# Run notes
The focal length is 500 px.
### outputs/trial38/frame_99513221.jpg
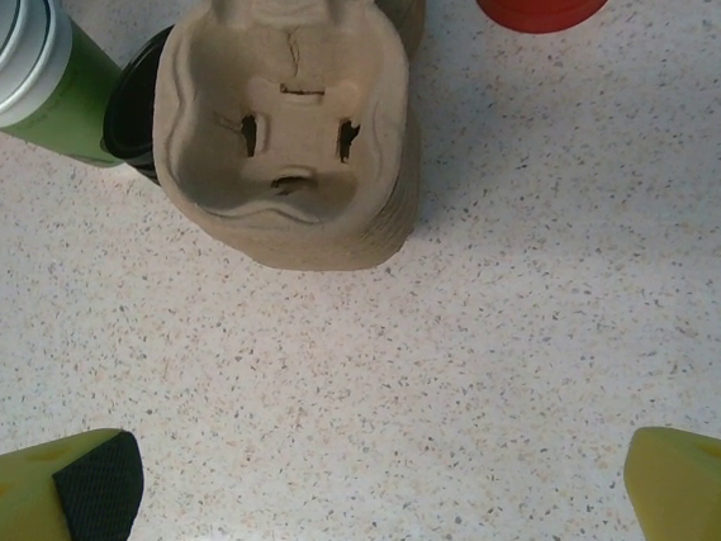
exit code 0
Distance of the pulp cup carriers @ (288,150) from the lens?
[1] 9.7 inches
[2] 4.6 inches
1
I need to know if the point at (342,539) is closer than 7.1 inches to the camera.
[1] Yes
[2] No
2
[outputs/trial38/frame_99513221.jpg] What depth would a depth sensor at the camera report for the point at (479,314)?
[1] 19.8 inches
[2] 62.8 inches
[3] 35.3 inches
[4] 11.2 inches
4
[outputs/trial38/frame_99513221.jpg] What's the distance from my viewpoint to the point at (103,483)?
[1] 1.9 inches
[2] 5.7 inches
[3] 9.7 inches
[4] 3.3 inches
4
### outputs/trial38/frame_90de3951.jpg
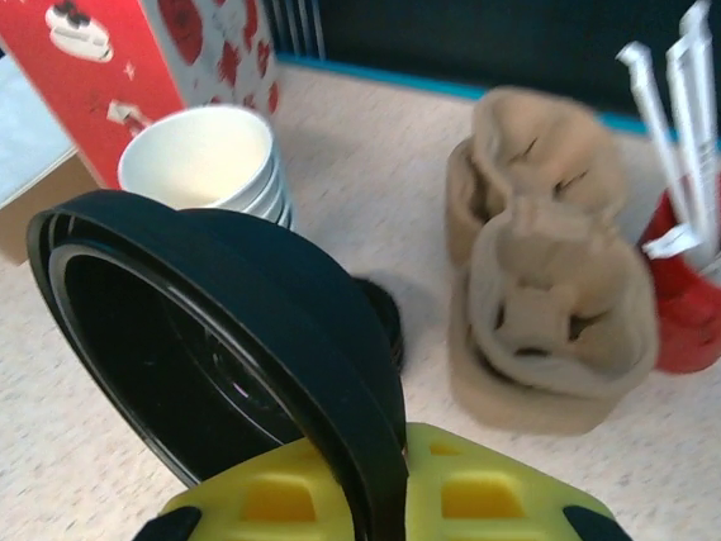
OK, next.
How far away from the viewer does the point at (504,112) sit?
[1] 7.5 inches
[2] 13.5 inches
2
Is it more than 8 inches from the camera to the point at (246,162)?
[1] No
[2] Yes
2
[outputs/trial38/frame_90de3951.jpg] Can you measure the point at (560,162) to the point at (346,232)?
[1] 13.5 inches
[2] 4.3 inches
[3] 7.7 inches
3
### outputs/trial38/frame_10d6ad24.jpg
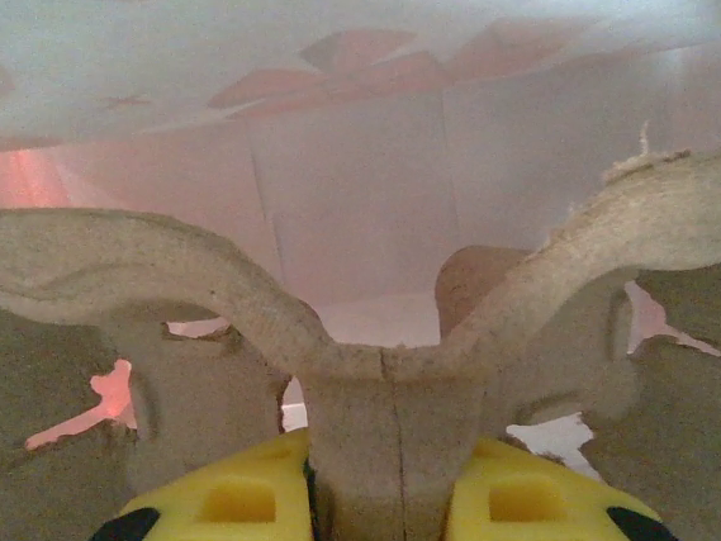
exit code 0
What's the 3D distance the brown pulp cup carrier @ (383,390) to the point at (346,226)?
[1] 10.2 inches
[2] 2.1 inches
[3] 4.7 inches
3
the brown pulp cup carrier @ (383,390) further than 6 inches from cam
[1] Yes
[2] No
2
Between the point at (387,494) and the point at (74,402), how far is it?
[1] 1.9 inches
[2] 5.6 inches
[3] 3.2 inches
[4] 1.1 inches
3
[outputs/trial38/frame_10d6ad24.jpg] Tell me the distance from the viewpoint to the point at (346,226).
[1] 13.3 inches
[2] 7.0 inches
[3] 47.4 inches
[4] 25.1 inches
2
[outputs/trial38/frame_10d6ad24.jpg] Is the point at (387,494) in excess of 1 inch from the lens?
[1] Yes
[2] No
1
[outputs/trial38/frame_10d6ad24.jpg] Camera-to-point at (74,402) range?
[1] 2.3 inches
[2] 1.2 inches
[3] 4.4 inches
3
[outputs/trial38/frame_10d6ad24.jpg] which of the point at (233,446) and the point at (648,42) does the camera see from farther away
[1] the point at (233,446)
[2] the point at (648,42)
2
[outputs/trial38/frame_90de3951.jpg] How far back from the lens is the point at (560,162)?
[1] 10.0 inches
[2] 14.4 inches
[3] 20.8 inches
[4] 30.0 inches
2
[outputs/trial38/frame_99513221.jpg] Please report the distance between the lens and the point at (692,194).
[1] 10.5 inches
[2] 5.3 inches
1
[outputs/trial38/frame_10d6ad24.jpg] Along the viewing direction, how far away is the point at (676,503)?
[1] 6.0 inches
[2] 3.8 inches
2
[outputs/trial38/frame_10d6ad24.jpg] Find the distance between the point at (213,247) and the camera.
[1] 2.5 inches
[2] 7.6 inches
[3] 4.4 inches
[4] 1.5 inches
1
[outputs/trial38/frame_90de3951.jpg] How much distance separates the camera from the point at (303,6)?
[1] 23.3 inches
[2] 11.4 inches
1
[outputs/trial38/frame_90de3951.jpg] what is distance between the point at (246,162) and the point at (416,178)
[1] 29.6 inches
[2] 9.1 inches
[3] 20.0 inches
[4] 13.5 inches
2
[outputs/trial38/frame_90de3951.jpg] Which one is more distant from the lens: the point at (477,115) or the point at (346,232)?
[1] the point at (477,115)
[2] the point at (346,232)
2
